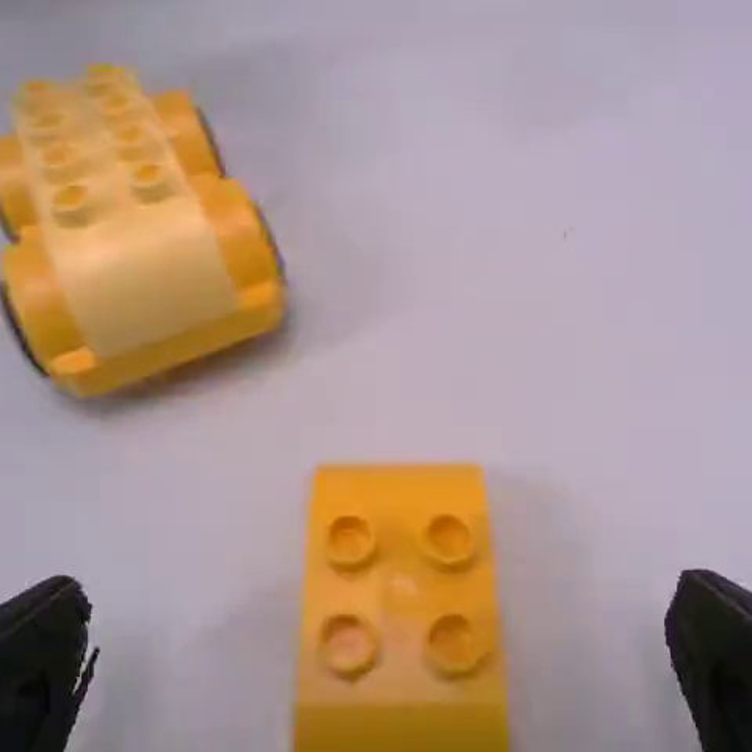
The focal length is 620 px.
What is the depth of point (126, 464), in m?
0.14
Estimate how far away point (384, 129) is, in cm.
21.4
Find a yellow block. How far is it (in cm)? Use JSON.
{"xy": [401, 657], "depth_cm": 9.1}
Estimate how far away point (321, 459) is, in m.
0.14
